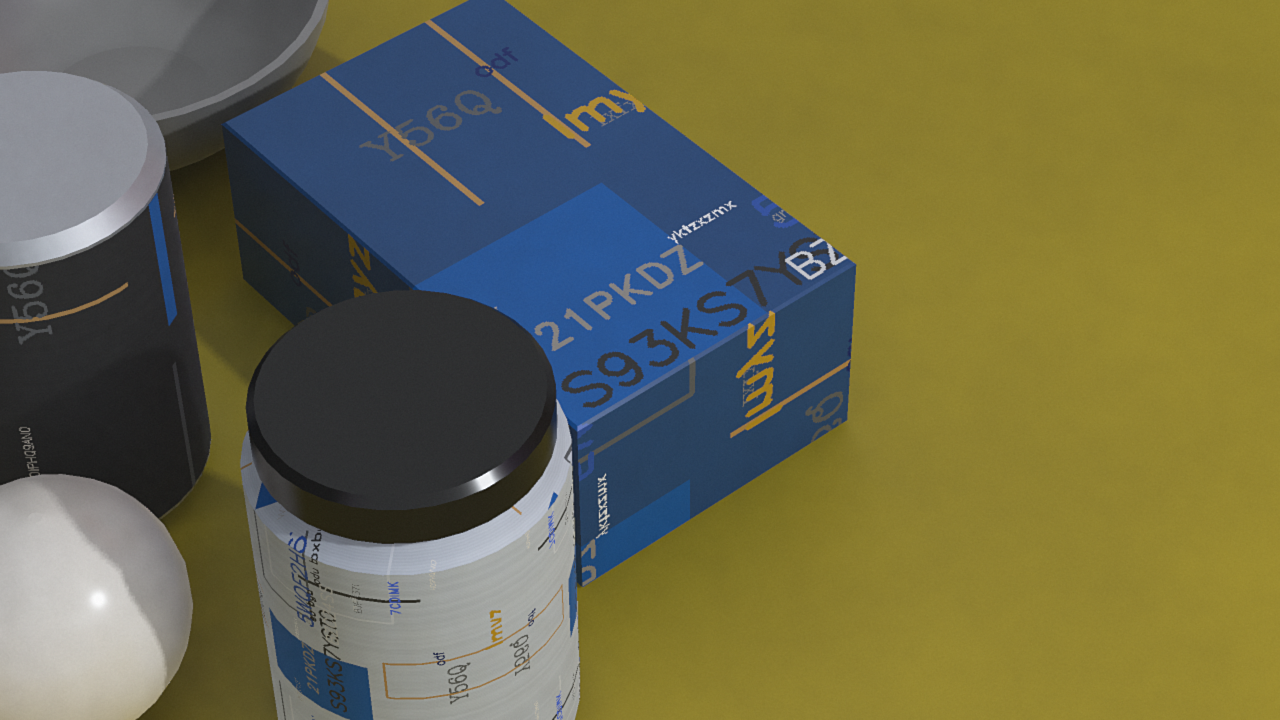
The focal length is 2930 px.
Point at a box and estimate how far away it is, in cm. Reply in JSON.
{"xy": [564, 244], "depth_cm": 77.5}
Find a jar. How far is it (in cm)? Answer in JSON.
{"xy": [413, 515], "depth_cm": 64.0}
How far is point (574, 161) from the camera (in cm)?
80.0
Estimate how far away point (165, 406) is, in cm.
76.1
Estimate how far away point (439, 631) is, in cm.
66.4
